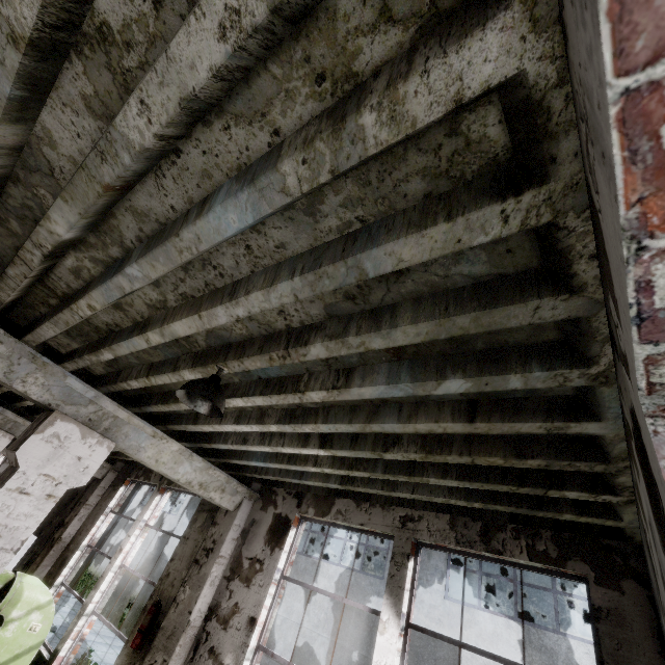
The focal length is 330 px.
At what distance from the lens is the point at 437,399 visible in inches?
103

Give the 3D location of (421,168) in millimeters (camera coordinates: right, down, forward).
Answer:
(377, -694, 1410)

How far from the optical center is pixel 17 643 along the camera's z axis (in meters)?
5.50

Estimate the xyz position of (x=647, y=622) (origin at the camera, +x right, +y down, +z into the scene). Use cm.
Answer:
(255, 235, 269)

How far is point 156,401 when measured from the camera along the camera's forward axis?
451cm

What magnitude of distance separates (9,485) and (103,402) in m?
1.15

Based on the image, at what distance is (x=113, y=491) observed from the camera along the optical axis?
348 inches

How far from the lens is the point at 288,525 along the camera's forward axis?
5.18 metres

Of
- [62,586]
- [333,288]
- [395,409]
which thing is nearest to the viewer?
[333,288]

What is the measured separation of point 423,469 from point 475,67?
3355 millimetres

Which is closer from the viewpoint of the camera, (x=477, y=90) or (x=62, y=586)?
(x=477, y=90)

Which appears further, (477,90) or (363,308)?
(363,308)

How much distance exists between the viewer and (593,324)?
59.5 inches

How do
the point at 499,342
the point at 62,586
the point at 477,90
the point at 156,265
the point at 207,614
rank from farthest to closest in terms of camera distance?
1. the point at 62,586
2. the point at 207,614
3. the point at 156,265
4. the point at 499,342
5. the point at 477,90

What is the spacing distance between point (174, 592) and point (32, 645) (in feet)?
8.76

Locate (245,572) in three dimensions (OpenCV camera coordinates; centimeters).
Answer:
(-131, 362, 502)

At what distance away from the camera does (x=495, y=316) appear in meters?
1.65

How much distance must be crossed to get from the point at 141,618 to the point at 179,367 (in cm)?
508

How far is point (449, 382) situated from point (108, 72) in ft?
7.96

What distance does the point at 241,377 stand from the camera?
3.43 meters

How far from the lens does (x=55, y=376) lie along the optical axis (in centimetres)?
400

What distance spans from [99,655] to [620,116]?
55.9 ft

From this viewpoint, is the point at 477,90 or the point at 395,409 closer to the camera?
the point at 477,90
